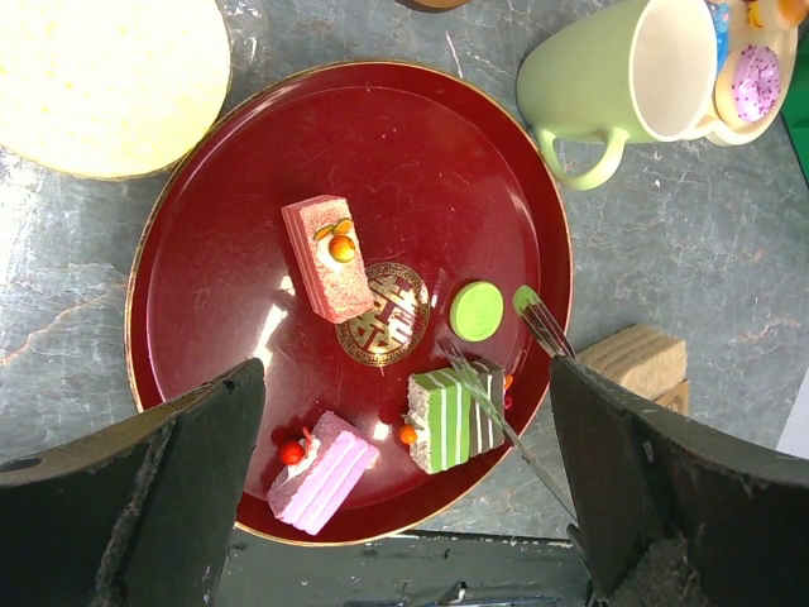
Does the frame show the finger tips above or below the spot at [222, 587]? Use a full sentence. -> In the frame, the finger tips are above the spot at [222, 587].
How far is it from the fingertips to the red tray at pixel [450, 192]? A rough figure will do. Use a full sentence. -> Distance from the claw tips to the red tray at pixel [450, 192] is estimated at 21 cm.
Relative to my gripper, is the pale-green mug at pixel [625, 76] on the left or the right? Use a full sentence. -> Horizontally, the pale-green mug at pixel [625, 76] is offset from the gripper to the right.
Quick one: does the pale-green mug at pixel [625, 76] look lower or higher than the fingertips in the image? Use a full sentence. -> The pale-green mug at pixel [625, 76] is higher in the image.
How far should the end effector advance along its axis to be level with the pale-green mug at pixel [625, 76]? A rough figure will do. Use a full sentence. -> The approach-axis offset between the TCP and the pale-green mug at pixel [625, 76] is 18 cm.
